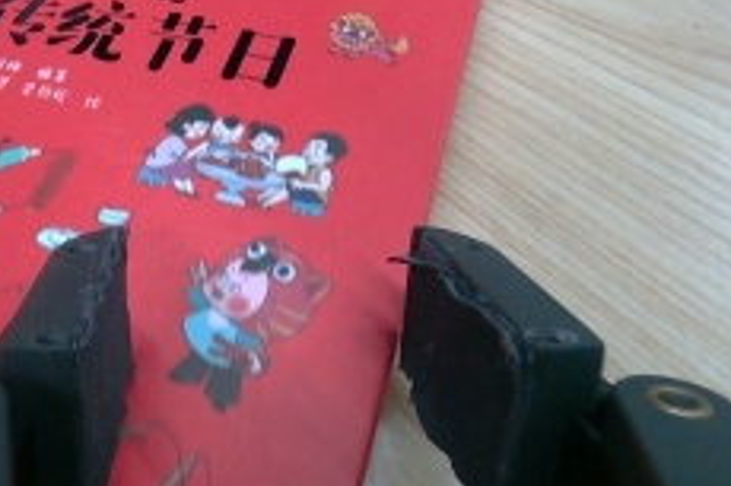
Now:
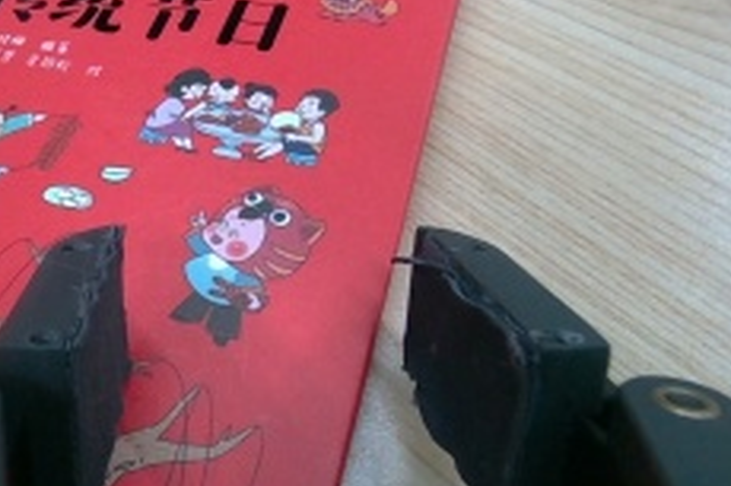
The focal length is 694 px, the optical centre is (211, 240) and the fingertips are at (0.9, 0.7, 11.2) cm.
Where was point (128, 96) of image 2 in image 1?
[127, 132]
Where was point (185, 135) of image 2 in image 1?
[187, 177]
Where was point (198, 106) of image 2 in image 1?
[200, 146]
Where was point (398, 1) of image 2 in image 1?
[411, 38]
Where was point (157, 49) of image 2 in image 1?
[158, 81]
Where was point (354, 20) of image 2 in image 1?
[364, 58]
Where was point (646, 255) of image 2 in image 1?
[660, 319]
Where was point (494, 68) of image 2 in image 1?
[507, 110]
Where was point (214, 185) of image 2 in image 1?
[216, 234]
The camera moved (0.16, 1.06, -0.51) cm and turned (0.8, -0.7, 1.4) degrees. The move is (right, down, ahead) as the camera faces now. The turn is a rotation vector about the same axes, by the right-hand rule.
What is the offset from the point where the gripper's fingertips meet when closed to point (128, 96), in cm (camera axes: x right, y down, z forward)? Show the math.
In image 1: (127, 132)
Lens distortion: small
Without the rotation = (127, 132) rotated by (-0.8, 0.7, -1.4) degrees = (133, 144)
Shift in y = 144 - 96 = 48 px
Pixels from centre = 144 - 240 = -96 px
Depth = (focal length * move down - pixels from centre * move ahead) / shift = (694 * 1.06 - (-96) * (-0.51)) / 48 = (735.64 - 48.96) / 48 = 686.68 / 48 = 14.3 cm
Right of the camera = (x - centre x) * depth / focal length = (128 - 211) * 14.3 / 694 = -1.7 cm
Down from the camera = (y - centre y) * depth / focal length = (96 - 240) * 14.3 / 694 = -3.0 cm
Offset = (right, down, depth) - fingertips = (-1.7, -3.0, 14.3) - (0.9, 0.7, 11.2) = (-2.6, -3.7, 3.1) cm
If I closed now, would that point be between the fingertips? no
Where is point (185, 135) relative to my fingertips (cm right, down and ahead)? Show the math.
In image 1: (187, 177)
Lens distortion: small
Without the rotation = (187, 177) rotated by (-0.8, 0.7, -1.4) degrees = (194, 187)
Shift in y = 187 - 135 = 52 px
Pixels from centre = 187 - 240 = -53 px
Depth = (focal length * move down - pixels from centre * move ahead) / shift = (694 * 1.06 - (-53) * (-0.51)) / 52 = (735.64 - 27.03) / 52 = 708.61 / 52 = 13.6 cm
Right of the camera = (x - centre x) * depth / focal length = (185 - 211) * 13.6 / 694 = -0.5 cm
Down from the camera = (y - centre y) * depth / focal length = (135 - 240) * 13.6 / 694 = -2.1 cm
Offset = (right, down, depth) - fingertips = (-0.5, -2.1, 13.6) - (0.9, 0.7, 11.2) = (-1.4, -2.8, 2.4) cm
If I closed now, would that point be between the fingertips? no
